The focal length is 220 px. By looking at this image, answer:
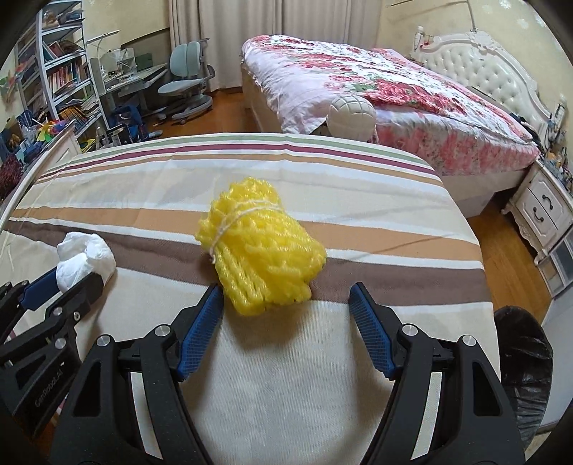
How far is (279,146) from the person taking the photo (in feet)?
0.745

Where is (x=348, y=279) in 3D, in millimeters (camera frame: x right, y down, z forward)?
(38, 30, 129)

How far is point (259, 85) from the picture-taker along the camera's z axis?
2.262ft

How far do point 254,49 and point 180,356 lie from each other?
1.528 metres

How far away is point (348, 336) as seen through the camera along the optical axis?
107mm

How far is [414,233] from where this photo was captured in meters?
0.154

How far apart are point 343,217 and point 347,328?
83 mm

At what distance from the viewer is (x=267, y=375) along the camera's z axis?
94mm

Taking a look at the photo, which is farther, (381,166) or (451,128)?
(451,128)

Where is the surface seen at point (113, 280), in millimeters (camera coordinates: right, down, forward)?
(-127, 36, 122)

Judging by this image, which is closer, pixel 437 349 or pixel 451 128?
pixel 437 349

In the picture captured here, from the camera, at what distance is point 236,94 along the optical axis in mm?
2179

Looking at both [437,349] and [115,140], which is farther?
[115,140]

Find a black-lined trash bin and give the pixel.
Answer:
[525,361]

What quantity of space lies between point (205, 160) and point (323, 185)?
0.125m

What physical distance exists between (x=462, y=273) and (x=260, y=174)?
0.634 feet

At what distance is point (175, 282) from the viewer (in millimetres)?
125

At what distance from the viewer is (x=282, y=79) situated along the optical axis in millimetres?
497
